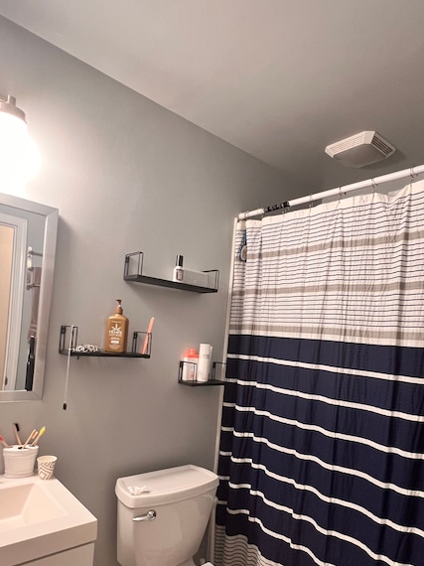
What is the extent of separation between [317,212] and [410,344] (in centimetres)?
71

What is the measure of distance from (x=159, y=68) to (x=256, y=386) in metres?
1.44

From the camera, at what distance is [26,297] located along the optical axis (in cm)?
146

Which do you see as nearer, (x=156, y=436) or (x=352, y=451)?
(x=352, y=451)

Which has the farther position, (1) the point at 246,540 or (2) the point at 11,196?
(1) the point at 246,540

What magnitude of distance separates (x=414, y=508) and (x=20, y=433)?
1.45 meters

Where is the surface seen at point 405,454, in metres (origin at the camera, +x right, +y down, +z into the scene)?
(0.68, 0.60, 1.25)

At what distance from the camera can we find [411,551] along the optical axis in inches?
46.9

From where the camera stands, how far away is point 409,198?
4.74ft

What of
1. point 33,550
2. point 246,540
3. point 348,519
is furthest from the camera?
point 246,540

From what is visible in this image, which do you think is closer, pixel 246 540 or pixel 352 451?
pixel 352 451

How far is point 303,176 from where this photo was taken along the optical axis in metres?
2.46

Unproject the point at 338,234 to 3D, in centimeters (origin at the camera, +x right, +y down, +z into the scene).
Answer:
(54, -19, 166)

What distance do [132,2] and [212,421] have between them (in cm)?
177

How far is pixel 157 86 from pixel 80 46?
32 cm

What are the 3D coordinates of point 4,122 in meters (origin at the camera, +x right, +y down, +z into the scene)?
(-0.70, -0.53, 1.41)

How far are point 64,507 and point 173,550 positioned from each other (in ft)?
2.16

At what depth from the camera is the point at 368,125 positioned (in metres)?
1.86

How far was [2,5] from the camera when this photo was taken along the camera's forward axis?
1.48m

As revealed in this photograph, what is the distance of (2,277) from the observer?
4.71 ft

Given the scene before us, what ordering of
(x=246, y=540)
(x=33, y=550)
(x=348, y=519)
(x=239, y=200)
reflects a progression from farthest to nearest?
(x=239, y=200) > (x=246, y=540) > (x=348, y=519) > (x=33, y=550)

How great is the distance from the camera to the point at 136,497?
1.43 meters

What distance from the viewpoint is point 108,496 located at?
1592 mm
